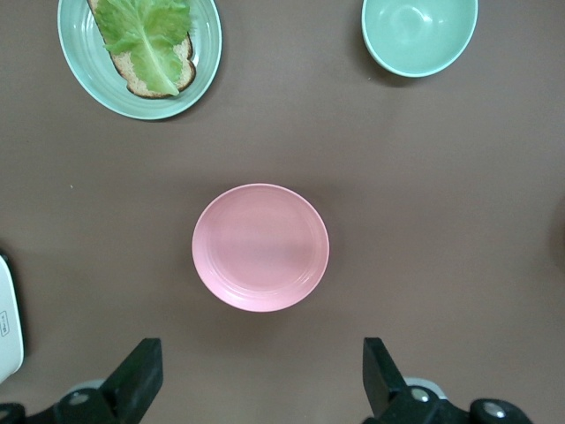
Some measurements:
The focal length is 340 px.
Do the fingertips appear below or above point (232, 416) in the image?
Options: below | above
above
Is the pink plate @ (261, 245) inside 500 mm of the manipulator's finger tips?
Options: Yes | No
Yes
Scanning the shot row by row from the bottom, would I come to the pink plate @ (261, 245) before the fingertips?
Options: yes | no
no
